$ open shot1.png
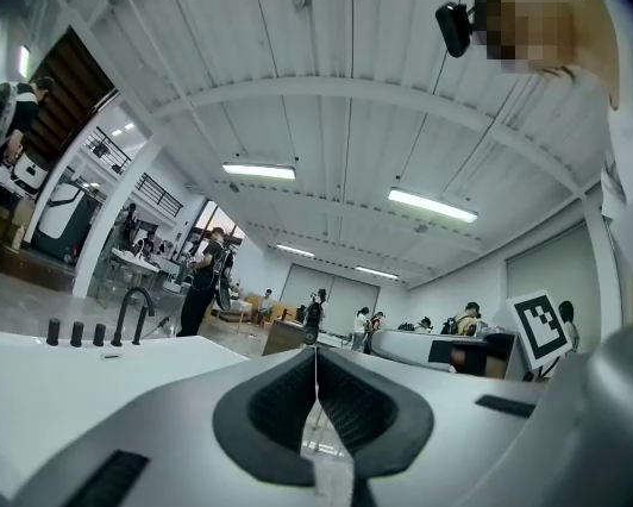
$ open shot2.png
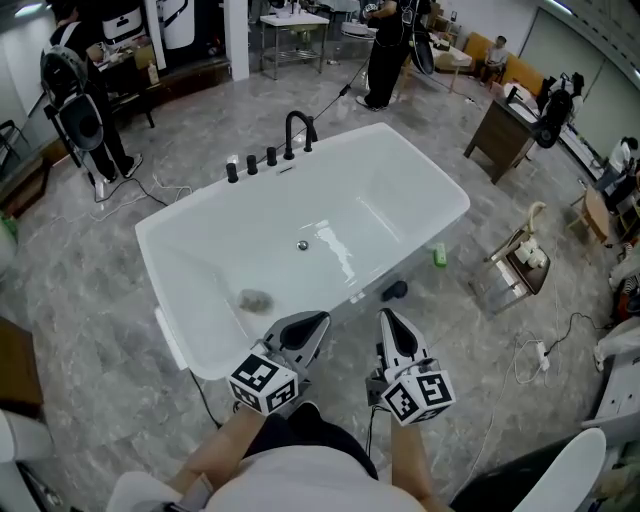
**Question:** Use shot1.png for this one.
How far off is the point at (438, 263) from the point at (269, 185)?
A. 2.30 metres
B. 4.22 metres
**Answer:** B

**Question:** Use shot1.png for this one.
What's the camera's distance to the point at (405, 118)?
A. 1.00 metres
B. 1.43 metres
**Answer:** B

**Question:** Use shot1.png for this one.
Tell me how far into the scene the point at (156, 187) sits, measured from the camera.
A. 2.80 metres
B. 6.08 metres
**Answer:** B

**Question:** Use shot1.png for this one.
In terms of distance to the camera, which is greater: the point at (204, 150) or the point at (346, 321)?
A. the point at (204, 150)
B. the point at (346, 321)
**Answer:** B

